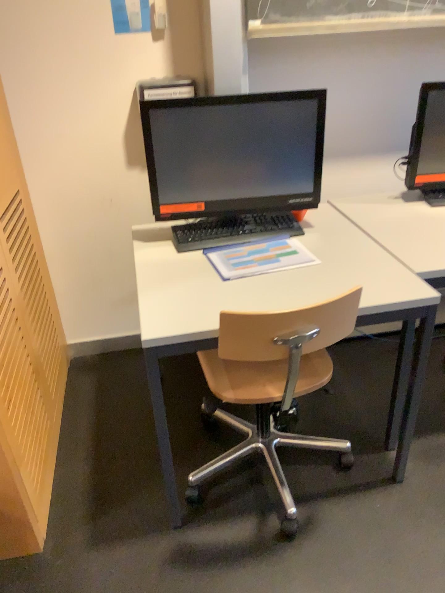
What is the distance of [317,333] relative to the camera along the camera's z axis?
1.23m

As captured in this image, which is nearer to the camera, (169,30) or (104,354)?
(169,30)

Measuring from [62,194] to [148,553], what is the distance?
4.57 ft

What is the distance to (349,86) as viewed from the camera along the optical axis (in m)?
2.05

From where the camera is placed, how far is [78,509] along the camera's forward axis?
5.38 ft

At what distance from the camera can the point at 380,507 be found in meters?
1.59

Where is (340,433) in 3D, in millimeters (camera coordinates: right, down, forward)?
(444, 533, 1836)

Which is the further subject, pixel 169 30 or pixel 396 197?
pixel 396 197

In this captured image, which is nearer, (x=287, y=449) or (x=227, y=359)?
(x=227, y=359)

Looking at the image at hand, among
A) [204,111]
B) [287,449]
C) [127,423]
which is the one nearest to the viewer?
[204,111]

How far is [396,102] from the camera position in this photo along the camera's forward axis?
2.11 metres

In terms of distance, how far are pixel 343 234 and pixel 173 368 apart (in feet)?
3.36

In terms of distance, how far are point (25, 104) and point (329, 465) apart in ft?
5.68

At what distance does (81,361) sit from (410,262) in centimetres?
160

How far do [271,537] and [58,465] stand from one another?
31.8 inches

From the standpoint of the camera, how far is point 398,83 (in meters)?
2.07

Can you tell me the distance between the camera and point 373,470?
5.60 ft

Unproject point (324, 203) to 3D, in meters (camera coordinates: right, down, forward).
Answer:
(0.43, -0.36, 2.07)

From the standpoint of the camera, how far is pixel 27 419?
1.54 meters

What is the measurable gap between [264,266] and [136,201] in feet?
2.80

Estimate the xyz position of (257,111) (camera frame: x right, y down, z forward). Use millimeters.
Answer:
(113, -567, 1562)

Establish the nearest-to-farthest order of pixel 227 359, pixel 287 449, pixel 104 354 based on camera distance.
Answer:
1. pixel 227 359
2. pixel 287 449
3. pixel 104 354

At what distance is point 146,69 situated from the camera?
1879mm
